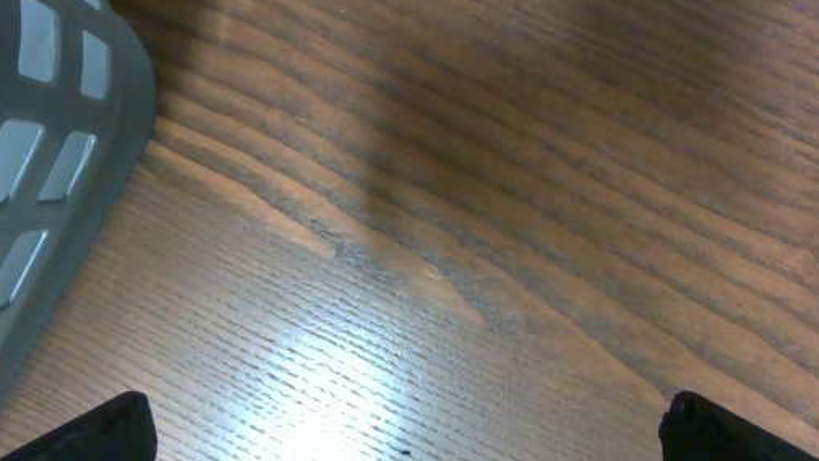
Straight-line range from the fingertips to the grey basket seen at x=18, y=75: twelve centimetres.
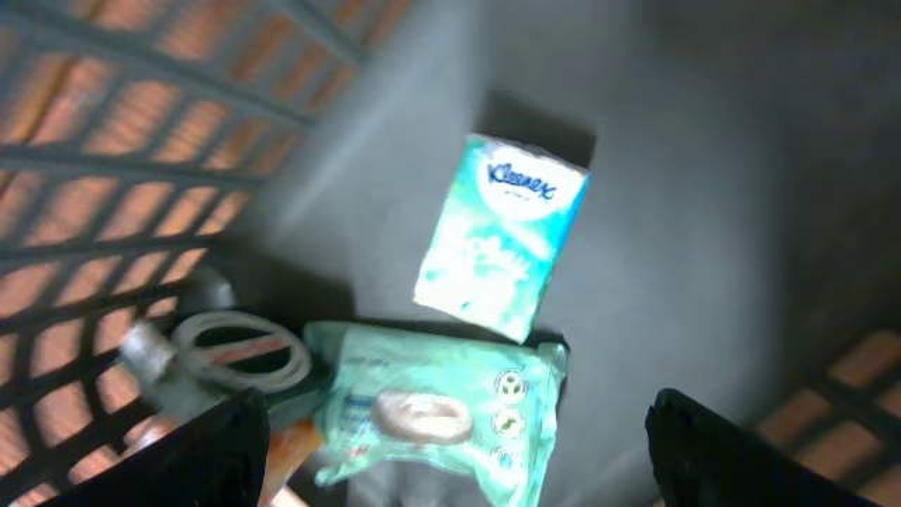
Straight-line range from the fingertips to the pale green wipes packet: eleven centimetres.
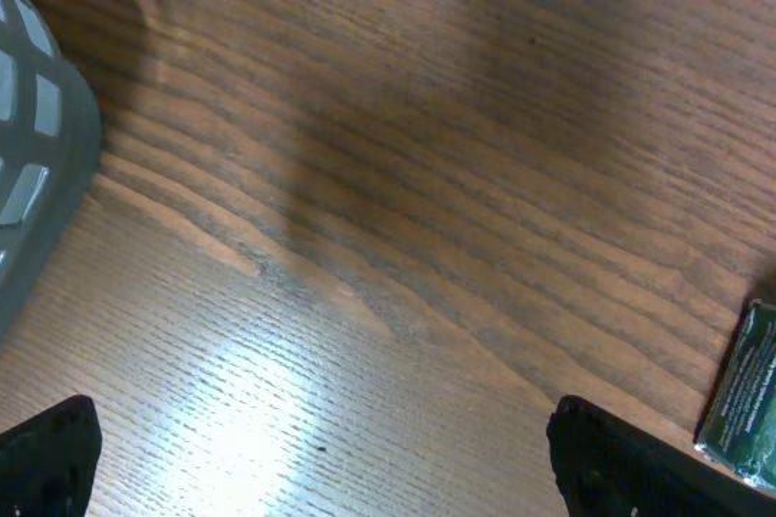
Straight-line range from the fingertips to the green pack: seventeen centimetres.
